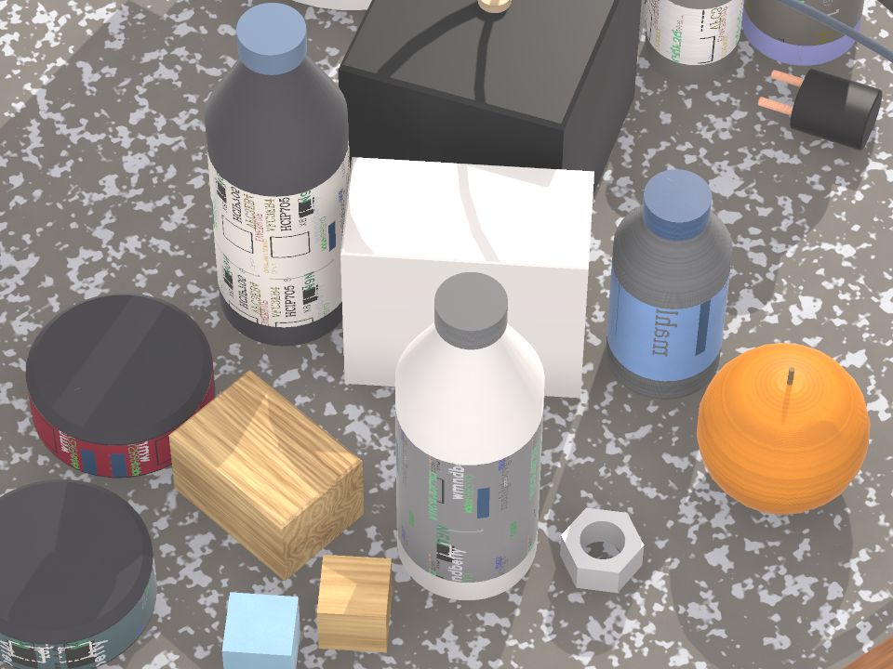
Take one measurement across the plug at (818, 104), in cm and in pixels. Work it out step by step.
Actual size ~ 3.1 cm
Edge pixels: (809, 133), (828, 73)
Size in the image = sqrt((828 - 809)**2 + (133 - 73)**2) = 63 px
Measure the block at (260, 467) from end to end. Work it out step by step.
Actual size ~ 8.4 cm
Edge pixels: (196, 413), (339, 534)
Size in the image = sqrt((339 - 196)**2 + (534 - 413)**2) = 187 px
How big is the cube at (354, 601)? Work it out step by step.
Actual size ~ 4.1 cm
Edge pixels: (351, 649), (357, 556)
Size in the image = sqrt((357 - 351)**2 + (649 - 556)**2) = 93 px
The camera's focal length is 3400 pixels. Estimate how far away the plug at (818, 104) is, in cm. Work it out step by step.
Depth = focal length * actual size / size in the image = 3400 * 3.1 / 63 = 167.3 cm
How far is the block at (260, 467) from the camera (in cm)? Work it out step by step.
Depth = focal length * actual size / size in the image = 3400 * 8.4 / 187 = 152.7 cm
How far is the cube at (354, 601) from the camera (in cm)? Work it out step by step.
Depth = focal length * actual size / size in the image = 3400 * 4.1 / 93 = 149.9 cm
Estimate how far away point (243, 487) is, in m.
1.492
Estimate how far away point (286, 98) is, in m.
1.472
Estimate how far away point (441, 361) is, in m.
1.398
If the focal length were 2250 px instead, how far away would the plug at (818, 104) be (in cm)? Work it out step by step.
Depth = focal length * actual size / size in the image = 2250 * 3.1 / 63 = 110.7 cm
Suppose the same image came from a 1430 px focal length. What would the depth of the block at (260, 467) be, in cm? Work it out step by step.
Depth = focal length * actual size / size in the image = 1430 * 8.4 / 187 = 64.2 cm
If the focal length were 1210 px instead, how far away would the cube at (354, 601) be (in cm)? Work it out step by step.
Depth = focal length * actual size / size in the image = 1210 * 4.1 / 93 = 53.3 cm
